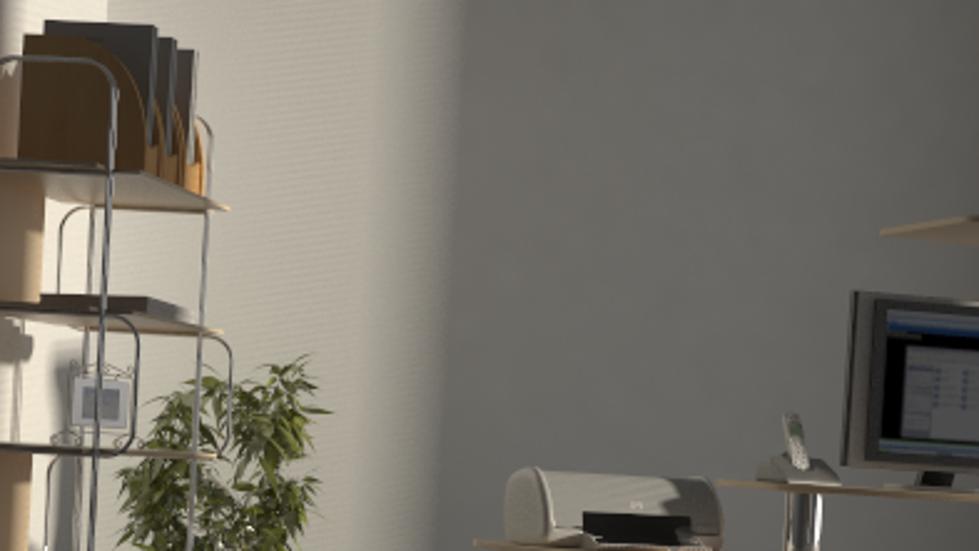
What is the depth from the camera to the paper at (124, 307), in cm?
430.9
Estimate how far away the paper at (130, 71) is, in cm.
415.7
